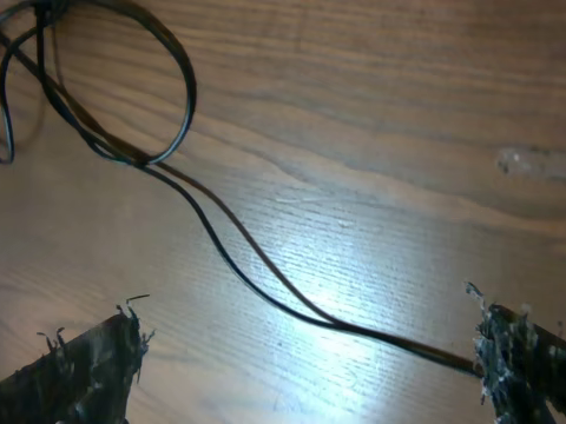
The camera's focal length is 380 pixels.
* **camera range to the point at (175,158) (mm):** 293
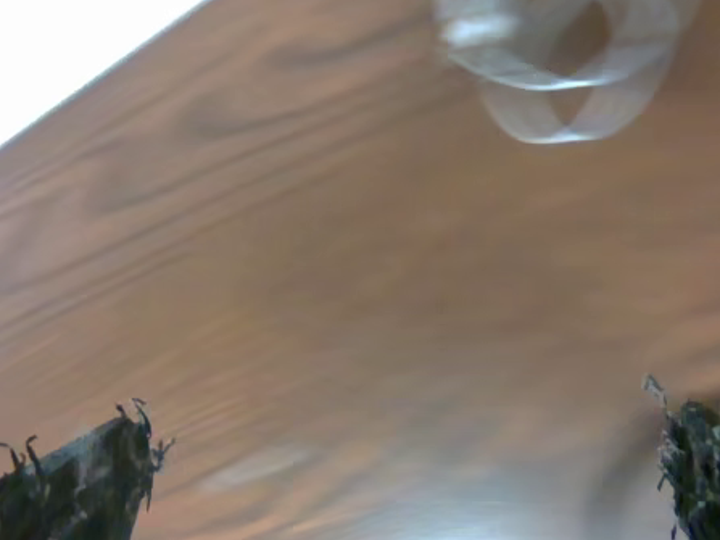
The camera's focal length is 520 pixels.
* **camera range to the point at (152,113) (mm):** 383
